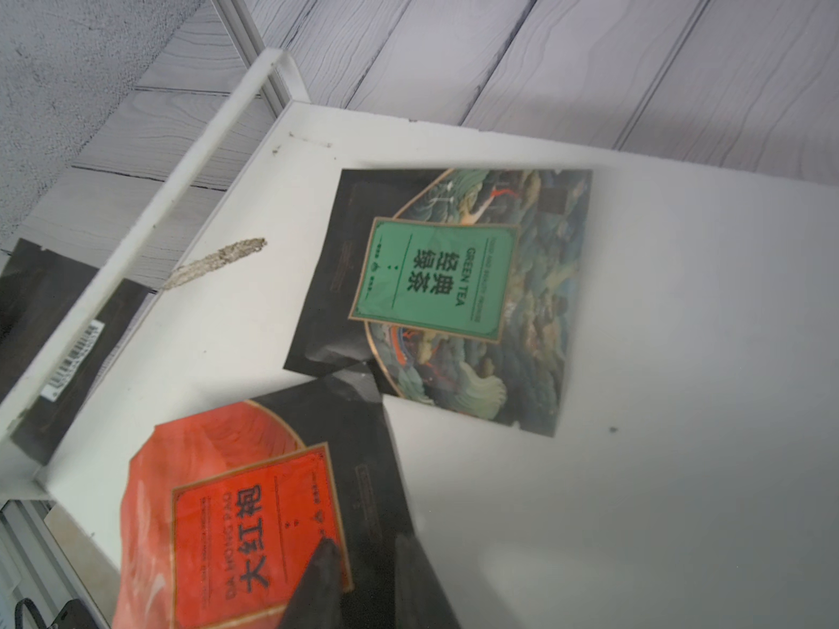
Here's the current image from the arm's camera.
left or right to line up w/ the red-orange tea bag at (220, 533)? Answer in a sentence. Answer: To grasp the red-orange tea bag at (220, 533), the jaws have to slide left.
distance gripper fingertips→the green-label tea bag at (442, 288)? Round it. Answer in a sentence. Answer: Measured at the fingertips, my distance to the green-label tea bag at (442, 288) is 3 inches.
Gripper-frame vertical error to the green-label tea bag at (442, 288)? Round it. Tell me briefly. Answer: Move the gripper 2 inches up.
